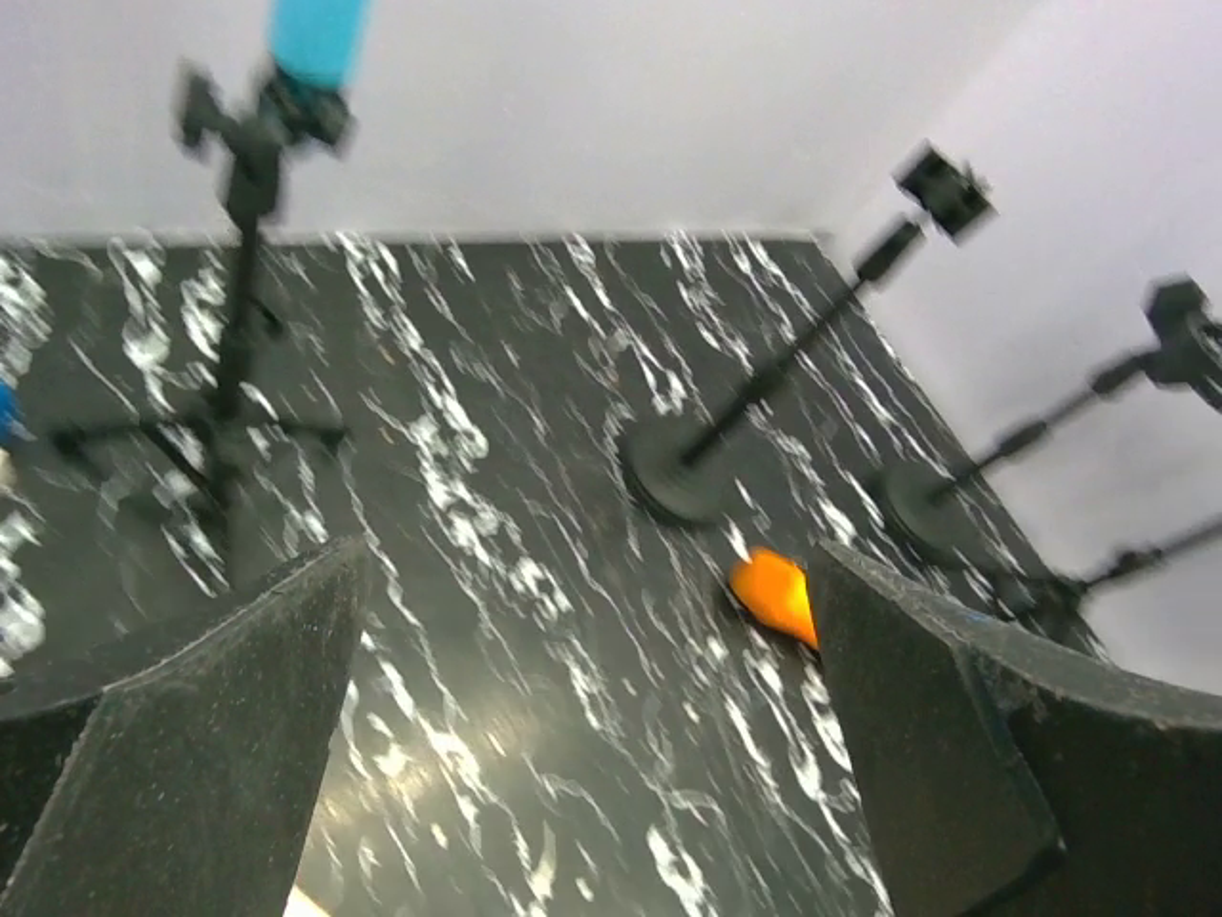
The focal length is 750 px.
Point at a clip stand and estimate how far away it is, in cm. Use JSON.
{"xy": [676, 472], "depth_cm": 60.9}
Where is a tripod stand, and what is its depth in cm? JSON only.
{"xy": [291, 115], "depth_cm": 26.6}
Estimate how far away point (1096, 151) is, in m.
0.721
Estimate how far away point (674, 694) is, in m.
0.519
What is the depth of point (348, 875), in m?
0.380
